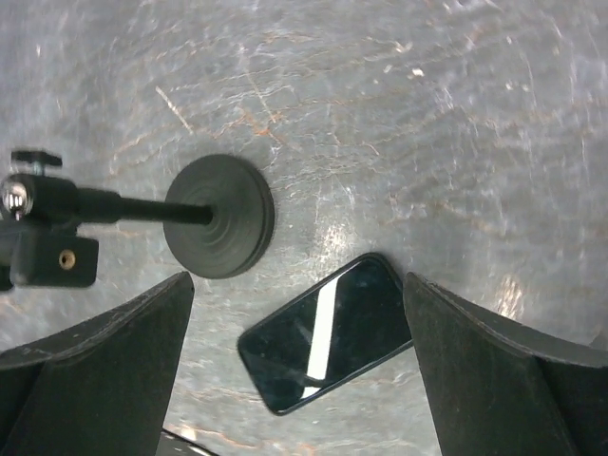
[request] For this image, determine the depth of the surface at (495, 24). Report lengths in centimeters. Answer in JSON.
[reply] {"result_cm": 26.2}
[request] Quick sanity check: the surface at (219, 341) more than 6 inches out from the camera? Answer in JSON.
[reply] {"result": true}
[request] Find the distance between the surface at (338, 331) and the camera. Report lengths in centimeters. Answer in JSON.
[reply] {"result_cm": 28.8}
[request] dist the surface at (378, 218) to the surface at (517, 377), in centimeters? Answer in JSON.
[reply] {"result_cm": 22.1}
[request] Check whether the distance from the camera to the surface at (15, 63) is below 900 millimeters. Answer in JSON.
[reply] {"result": true}
